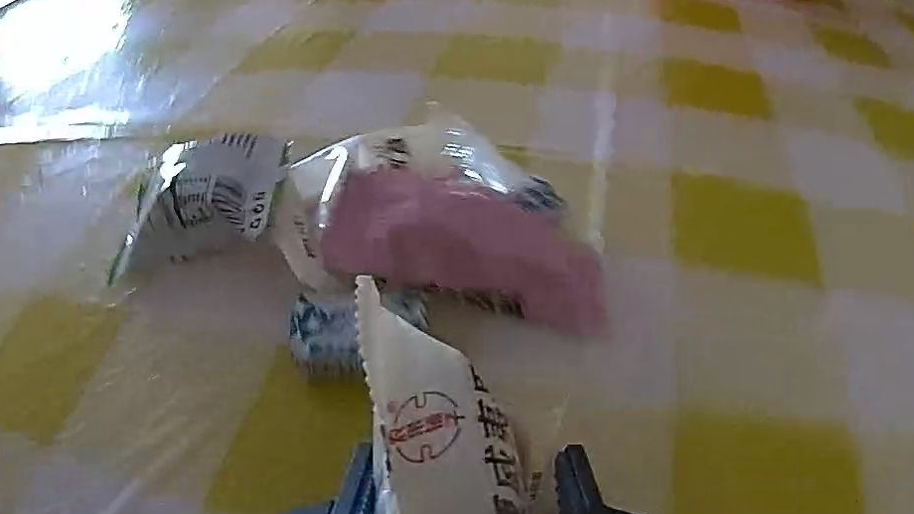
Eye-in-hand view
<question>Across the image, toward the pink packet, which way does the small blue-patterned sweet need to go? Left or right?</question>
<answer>Right</answer>
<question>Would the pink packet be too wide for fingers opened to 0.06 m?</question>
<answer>No</answer>
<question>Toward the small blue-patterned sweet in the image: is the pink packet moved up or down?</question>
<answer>Down</answer>
